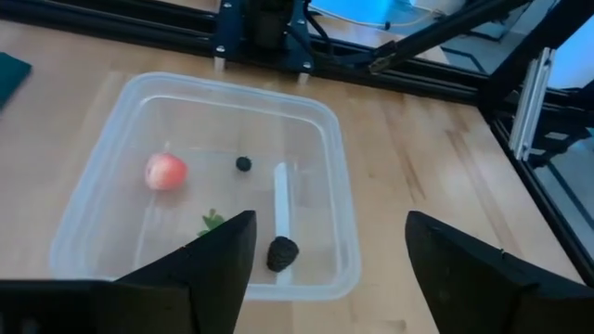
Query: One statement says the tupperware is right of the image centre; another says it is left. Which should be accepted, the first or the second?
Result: The second
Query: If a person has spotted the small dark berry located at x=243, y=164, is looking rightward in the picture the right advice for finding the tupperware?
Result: No
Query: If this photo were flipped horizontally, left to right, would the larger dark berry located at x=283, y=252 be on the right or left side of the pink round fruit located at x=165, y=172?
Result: Left
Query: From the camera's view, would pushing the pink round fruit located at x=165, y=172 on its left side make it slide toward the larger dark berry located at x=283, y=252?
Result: Yes
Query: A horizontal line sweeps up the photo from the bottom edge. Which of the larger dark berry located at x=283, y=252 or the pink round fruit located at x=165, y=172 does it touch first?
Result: The larger dark berry
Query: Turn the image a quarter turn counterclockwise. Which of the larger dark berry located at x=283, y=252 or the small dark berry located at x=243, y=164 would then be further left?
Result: The small dark berry
